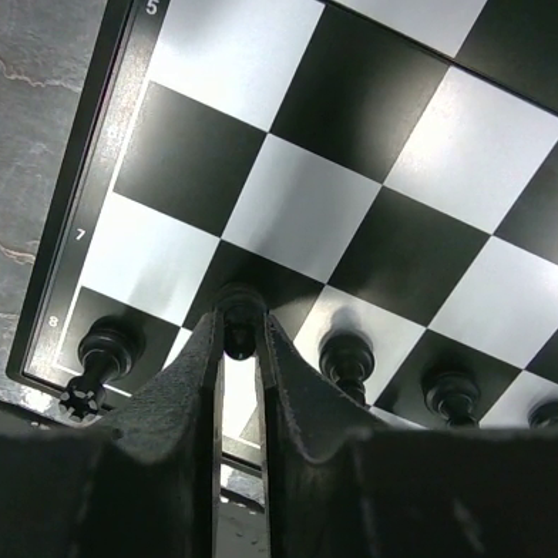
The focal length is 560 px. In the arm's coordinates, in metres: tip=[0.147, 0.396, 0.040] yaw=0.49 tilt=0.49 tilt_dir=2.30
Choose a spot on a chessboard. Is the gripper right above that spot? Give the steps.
Chessboard: at (417, 127)
Where the gripper would land: (238, 326)
Gap right in the picture ≈ 0.043 m
Gap up in the picture ≈ 0.052 m
Picture right, in the arm's axes = (cos(yaw), sin(yaw)) = (cos(0.49), sin(0.49)) = (0.882, 0.471)
Picture up, in the arm's axes = (-sin(yaw), cos(yaw)) = (-0.471, 0.882)
Move = gap right · picture right + gap up · picture up = 0.043 · (0.882, 0.471) + 0.052 · (-0.471, 0.882) = (0.013, 0.066) m
New position = tip + move = (0.147, 0.396) + (0.013, 0.066) = (0.160, 0.462) m
Distance to move = √(0.013² + 0.066²) = 0.067 m
Lined up (within 0.02 m)? 0.067 ≥ 0.02, so no
